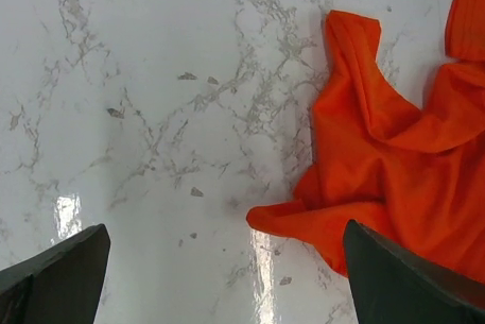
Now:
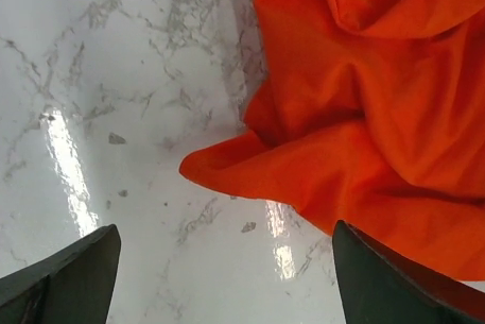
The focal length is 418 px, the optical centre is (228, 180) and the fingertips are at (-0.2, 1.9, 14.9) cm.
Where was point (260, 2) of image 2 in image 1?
[316, 110]
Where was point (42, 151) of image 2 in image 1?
[141, 192]
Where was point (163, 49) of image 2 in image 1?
[242, 133]
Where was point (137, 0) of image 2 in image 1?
[229, 97]
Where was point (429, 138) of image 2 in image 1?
[433, 226]
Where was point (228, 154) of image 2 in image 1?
[283, 212]
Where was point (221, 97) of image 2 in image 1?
[277, 173]
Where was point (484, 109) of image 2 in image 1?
[475, 212]
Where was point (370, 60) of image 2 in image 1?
[392, 160]
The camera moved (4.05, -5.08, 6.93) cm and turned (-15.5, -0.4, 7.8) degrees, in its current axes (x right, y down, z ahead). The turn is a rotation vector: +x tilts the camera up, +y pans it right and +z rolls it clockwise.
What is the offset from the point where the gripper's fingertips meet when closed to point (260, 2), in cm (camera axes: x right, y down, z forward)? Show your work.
Match in image 1: (316, 110)
Lens distortion: small
With the camera's turn undone = (316, 110) rotated by (15.5, 0.4, -7.8) degrees = (308, -28)
Disparity in x = 308 - 260 = 48 px
Pixels from centre = 308 - 228 = 80 px
Depth = (focal length * move right - pixels from centre * move ahead) / disparity = (418 * 4.05 - 80 * 6.93) / 48 = (1692.9 - 554.4) / 48 = 1138.5 / 48 = 23.7 cm
Right of the camera = (x - centre x) * depth / focal length = (260 - 228) * 23.7 / 418 = 1.8 cm
Down from the camera = (y - centre y) * depth / focal length = (2 - 180) * 23.7 / 418 = -10.1 cm
From the fingertips = (right, down, depth) - fingertips = (1.8, -10.1, 23.7) - (-0.2, 1.9, 14.9) = (2.0, -12.0, 8.8) cm
Between the fingers? no
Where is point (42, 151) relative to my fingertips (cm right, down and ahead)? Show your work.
Match in image 1: (141, 192)
Lens distortion: small
With the camera's turn undone = (141, 192) rotated by (15.5, 0.4, -7.8) degrees = (137, 89)
Disparity in x = 137 - 42 = 95 px
Pixels from centre = 137 - 228 = -91 px
Depth = (focal length * move right - pixels from centre * move ahead) / disparity = (418 * 4.05 - (-91) * 6.93) / 95 = (1692.9 - (-630.63)) / 95 = 2323.53 / 95 = 24.5 cm
Right of the camera = (x - centre x) * depth / focal length = (42 - 228) * 24.5 / 418 = -10.9 cm
Down from the camera = (y - centre y) * depth / focal length = (151 - 180) * 24.5 / 418 = -1.7 cm
From the fingertips = (right, down, depth) - fingertips = (-10.9, -1.7, 24.5) - (-0.2, 1.9, 14.9) = (-10.7, -3.6, 9.6) cm
Between the fingers? no
